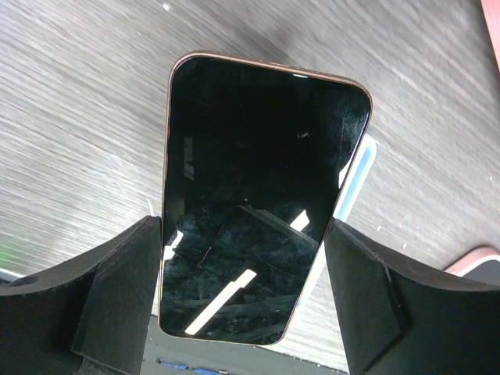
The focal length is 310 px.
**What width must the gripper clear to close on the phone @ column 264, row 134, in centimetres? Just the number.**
7.4

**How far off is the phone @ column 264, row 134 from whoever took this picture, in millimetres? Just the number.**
117

